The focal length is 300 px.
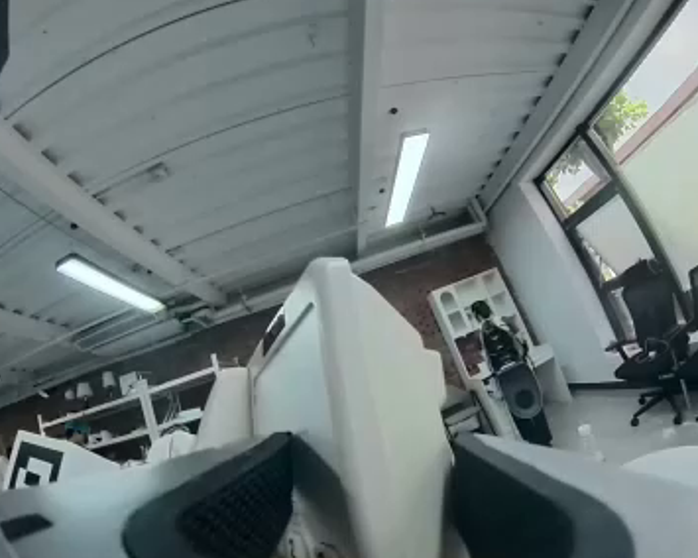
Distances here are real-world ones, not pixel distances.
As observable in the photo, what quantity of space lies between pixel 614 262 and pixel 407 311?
8.339 ft

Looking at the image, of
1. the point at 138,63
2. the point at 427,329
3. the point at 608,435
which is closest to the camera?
the point at 138,63

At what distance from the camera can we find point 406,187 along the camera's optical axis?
2.399 meters

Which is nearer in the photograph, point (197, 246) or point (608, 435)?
point (608, 435)

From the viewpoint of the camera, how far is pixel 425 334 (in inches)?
147.39

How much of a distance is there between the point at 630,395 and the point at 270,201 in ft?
12.744

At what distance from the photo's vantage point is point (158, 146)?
1.581 metres

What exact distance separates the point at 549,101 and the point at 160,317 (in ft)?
15.482

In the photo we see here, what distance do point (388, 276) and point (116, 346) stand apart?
3796 millimetres

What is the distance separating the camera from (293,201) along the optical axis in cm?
264.8

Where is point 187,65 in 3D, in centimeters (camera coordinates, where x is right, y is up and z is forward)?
(-82.1, 108.2, 122.5)

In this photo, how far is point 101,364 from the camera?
3.439 metres

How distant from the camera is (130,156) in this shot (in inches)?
60.51

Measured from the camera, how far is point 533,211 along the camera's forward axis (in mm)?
3081

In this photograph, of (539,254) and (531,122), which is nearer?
(531,122)

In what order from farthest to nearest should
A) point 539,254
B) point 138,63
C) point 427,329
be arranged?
point 427,329 → point 539,254 → point 138,63

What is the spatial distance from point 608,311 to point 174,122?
424.7cm

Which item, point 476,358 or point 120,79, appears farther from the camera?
point 476,358

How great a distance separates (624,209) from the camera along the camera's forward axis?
2171mm

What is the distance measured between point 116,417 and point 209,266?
241.8 cm

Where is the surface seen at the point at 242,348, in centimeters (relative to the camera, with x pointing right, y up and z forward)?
(-140.3, -90.9, 371.7)

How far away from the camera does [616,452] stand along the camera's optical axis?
1439 mm

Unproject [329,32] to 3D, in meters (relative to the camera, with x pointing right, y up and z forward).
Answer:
(-0.118, 1.320, 1.330)
